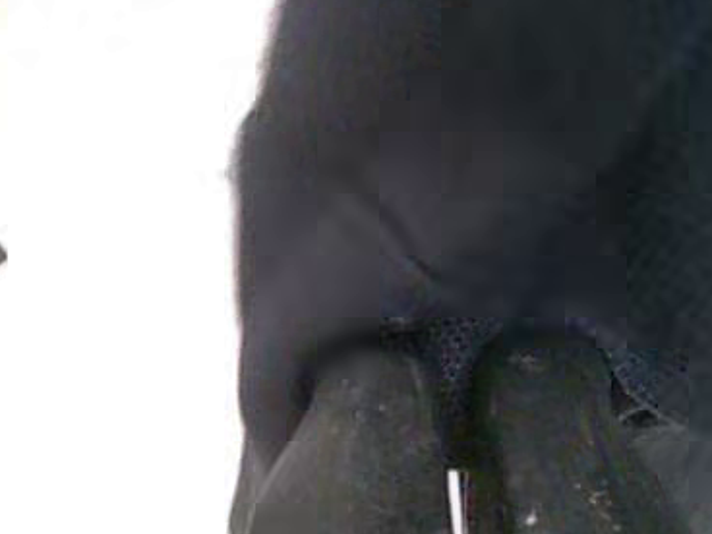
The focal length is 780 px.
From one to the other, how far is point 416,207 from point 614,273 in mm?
23

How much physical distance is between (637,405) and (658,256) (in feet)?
0.071

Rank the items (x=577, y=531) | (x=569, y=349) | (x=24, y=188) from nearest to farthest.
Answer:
1. (x=577, y=531)
2. (x=569, y=349)
3. (x=24, y=188)

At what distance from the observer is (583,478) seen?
6.1 centimetres

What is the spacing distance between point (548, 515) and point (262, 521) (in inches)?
0.91

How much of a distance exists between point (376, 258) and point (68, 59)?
0.947 metres

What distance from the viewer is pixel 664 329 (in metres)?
0.087

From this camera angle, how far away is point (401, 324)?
0.276ft

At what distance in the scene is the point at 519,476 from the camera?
63 millimetres

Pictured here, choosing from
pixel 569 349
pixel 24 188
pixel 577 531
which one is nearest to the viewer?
pixel 577 531

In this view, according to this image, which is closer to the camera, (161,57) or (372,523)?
(372,523)

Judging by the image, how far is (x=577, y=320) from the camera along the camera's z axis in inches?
3.35

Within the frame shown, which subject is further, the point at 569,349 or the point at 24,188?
the point at 24,188

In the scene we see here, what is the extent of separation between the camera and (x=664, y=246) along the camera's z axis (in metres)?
0.082

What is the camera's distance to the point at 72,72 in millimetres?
923

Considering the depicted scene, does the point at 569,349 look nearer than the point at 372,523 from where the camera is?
No

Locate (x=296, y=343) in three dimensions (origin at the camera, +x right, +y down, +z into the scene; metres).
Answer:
(-0.007, 0.009, 0.086)

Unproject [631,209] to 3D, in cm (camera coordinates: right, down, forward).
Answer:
(2.9, -0.6, 8.1)

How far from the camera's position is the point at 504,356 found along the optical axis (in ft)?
0.259

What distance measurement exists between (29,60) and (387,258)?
97.1 cm

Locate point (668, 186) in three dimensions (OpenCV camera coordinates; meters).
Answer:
(0.032, -0.008, 0.079)

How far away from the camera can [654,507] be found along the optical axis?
0.060 meters
